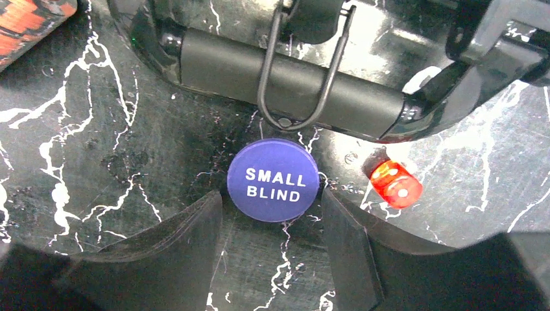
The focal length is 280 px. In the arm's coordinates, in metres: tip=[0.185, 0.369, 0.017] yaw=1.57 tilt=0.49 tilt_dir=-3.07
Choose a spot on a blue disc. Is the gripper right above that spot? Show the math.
Blue disc: at (274, 172)
Where the gripper would land: (260, 191)
Offset right in the image ≈ 0.008 m
Offset up in the image ≈ 0.017 m
Image right, in the arm's axes = (cos(yaw), sin(yaw)) = (cos(1.57), sin(1.57)) = (0.001, 1.000)
Image up, in the arm's axes = (-sin(yaw), cos(yaw)) = (-1.000, 0.001)
Move = offset right · image right + offset up · image up = 0.008 · (0.001, 1.000) + 0.017 · (-1.000, 0.001) = (-0.017, 0.008) m
Goal = tip + move = (0.185, 0.369) + (-0.017, 0.008) = (0.168, 0.377) m
Length of the move = √((-0.017)² + 0.008²) = 0.019 m
Lined up (within 0.02 m)? 0.019 < 0.02, so yes
